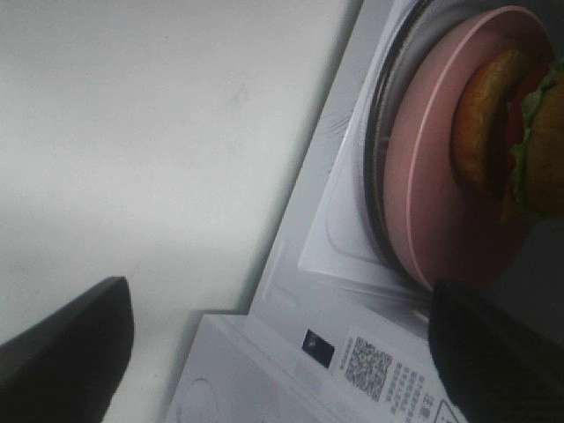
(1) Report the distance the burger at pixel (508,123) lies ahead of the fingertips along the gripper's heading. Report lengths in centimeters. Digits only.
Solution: 20.8
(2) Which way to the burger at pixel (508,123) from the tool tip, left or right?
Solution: right
